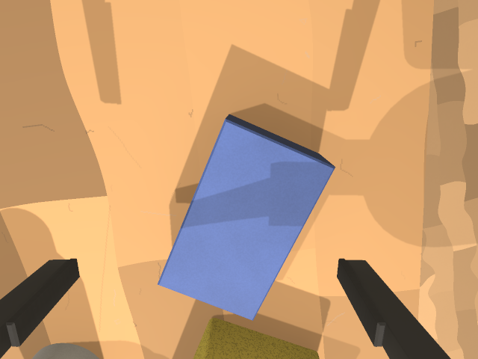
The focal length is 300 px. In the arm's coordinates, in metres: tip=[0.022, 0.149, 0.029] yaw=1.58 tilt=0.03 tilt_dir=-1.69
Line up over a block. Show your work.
Block: pixel (244, 218)
Going straight down, the gripper lands at: (215, 235)
Offset right in the image ~ 0.012 m
Offset up in the image ~ 0.008 m
Image right, in the arm's axes = (cos(yaw), sin(yaw)) = (cos(1.58), sin(1.58)) = (-0.009, 1.000)
Image up, in the arm's axes = (-sin(yaw), cos(yaw)) = (-1.000, -0.009)
Move = offset right * image right + offset up * image up = 0.012 * (-0.009, 1.000) + 0.008 * (-1.000, -0.009) = (-0.008, 0.012) m
Goal = tip + move = (0.022, 0.149) + (-0.008, 0.012) = (0.014, 0.161) m
Length of the move = sqrt((-0.008)**2 + 0.012**2) = 0.014 m
Lined up already (within 0.02 m)? 0.014 < 0.02, so yes
